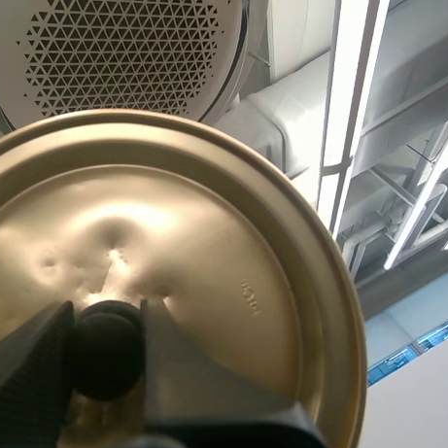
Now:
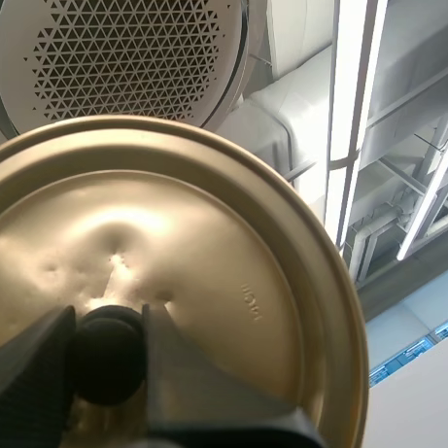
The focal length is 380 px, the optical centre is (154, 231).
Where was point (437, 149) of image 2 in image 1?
[428, 160]
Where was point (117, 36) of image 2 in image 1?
[113, 25]
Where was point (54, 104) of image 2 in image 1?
[46, 92]
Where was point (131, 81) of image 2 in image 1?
[126, 72]
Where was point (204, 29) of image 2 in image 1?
[203, 24]
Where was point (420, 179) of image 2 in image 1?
[410, 190]
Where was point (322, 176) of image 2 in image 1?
[314, 181]
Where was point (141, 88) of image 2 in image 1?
[136, 81]
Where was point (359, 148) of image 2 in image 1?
[352, 154]
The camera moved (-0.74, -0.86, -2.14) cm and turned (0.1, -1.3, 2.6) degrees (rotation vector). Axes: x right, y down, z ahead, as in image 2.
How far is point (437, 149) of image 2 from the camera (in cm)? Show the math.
In image 1: (428, 160)
Lens distortion: too large to triangulate
Depth ≈ 317.3 cm
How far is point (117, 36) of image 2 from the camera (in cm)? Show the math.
In image 1: (113, 25)
Lens distortion: small
Without the rotation = (113, 25) rotated by (-0.1, 1.3, -2.6) degrees = (112, 28)
Parallax in y = 28 - 36 = -8 px, too small to triangulate
Depth ≈ 96.9 cm
